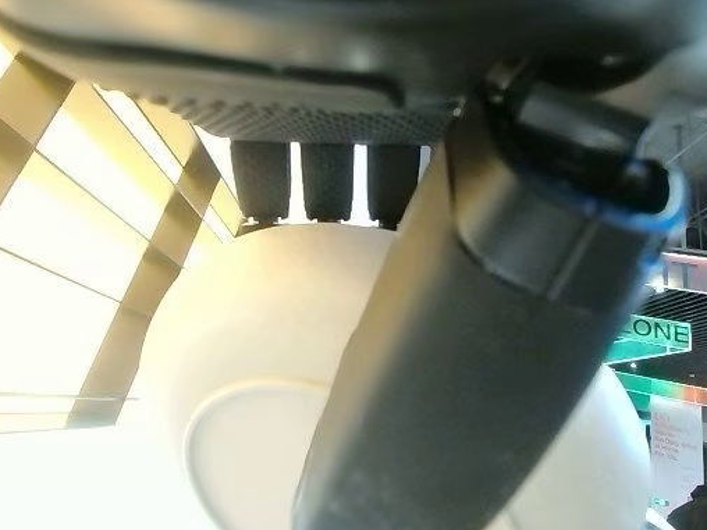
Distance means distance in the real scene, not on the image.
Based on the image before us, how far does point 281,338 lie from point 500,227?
65 mm

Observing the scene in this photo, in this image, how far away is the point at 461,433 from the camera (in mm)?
65

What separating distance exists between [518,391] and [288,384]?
58mm

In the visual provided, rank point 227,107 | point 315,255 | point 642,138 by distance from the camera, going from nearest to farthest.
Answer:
point 642,138, point 227,107, point 315,255

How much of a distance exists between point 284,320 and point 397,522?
0.158 ft

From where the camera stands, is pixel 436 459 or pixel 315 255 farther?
pixel 315 255

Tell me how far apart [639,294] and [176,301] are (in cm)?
11.2

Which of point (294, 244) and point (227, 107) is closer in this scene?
point (227, 107)

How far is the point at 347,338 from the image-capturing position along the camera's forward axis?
9.0 centimetres

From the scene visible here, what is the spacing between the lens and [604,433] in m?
0.097

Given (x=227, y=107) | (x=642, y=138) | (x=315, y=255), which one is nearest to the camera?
(x=642, y=138)

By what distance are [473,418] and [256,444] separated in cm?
7.1

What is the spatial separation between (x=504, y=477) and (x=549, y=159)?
0.052 meters

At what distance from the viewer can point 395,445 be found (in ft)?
0.238

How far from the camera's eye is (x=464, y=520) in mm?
78

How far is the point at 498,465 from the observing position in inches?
2.68

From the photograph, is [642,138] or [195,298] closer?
[642,138]

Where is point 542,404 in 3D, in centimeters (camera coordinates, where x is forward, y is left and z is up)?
(6.0, -2.7, -2.0)

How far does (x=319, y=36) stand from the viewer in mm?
56

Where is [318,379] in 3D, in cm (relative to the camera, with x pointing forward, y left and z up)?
(9.8, 0.8, -2.6)

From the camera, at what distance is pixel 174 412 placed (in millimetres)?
115

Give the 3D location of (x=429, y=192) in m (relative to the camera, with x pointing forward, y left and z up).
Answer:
(0.062, -0.011, 0.011)

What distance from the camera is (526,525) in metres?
0.106
